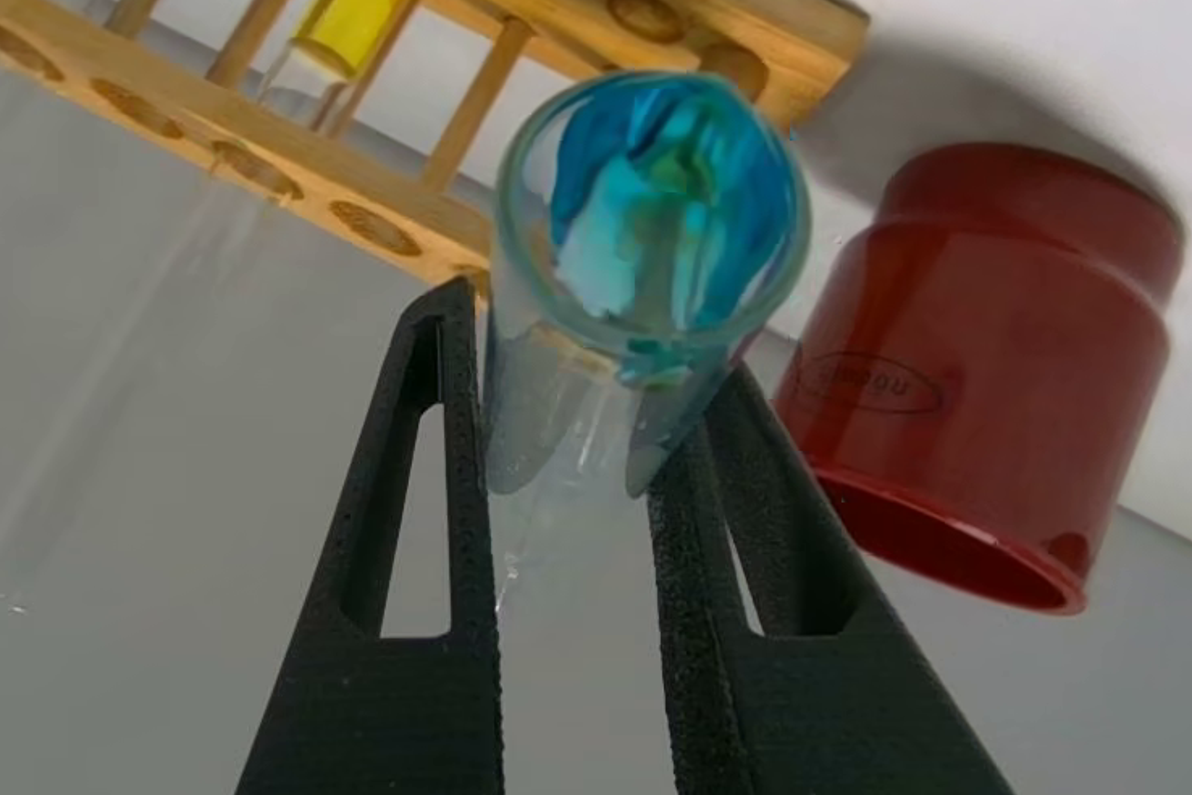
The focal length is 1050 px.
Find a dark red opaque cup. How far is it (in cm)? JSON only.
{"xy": [965, 398], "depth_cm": 21.9}
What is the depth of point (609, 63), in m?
0.27
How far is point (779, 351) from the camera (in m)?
0.44
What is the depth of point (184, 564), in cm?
41.7
